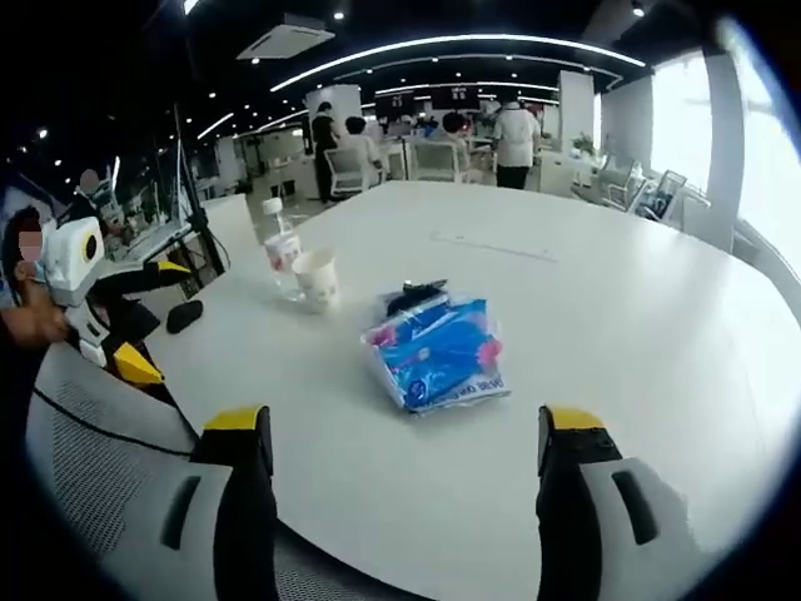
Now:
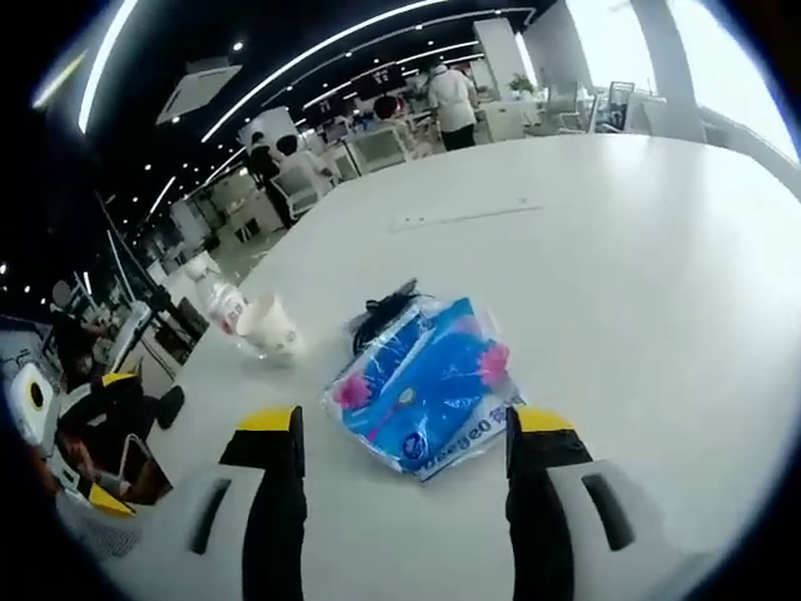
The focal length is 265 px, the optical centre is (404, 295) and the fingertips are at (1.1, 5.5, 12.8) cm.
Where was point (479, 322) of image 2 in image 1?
[488, 320]
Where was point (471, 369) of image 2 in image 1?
[471, 351]
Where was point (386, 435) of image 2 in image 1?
[401, 374]
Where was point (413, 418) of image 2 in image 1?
[422, 370]
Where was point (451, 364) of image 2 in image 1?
[457, 343]
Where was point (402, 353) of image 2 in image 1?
[426, 323]
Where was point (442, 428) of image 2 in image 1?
[440, 383]
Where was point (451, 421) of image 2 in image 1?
[448, 380]
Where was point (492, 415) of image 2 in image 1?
[478, 384]
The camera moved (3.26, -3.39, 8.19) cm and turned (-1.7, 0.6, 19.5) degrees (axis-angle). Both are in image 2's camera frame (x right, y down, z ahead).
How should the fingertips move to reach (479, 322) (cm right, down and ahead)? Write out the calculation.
Match in image 1: (488, 320)
Lens distortion: small
Corrected for the turn = (488, 320) rotated by (1.7, -0.6, -19.5) degrees = (487, 283)
Shift in y = 283 − 322 = -39 px
Pixels from centre = 283 − 295 = -12 px
Depth = (focal length × move down − pixels from centre × move ahead) / shift = (265 × (-3.39) − (-12) × 8.19) / (-39) = (-898.35 − (-98.28)) / (-39) = -800.07 / (-39) = 20.5 cm
Right of the camera ≈ 6.0 cm
Down from the camera ≈ 2.1 cm
From the fingertips = (right, down, depth) − fingertips = (6.0, 2.1, 20.5) − (1.1, 5.5, 12.8) = (4.9, -3.4, 7.7) cm
Between the fingers? no
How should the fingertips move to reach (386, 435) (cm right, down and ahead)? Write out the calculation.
Match in image 1: (401, 374)
Lens distortion: too large to triangulate
Estimated depth ≈ 17.2 cm
Right of the camera ≈ -1.4 cm
Down from the camera ≈ 10.1 cm
From the fingertips = (right, down, depth) − fingertips = (-1.4, 10.1, 17.2) − (1.1, 5.5, 12.8) = (-2.5, 4.6, 4.4) cm
Between the fingers? no
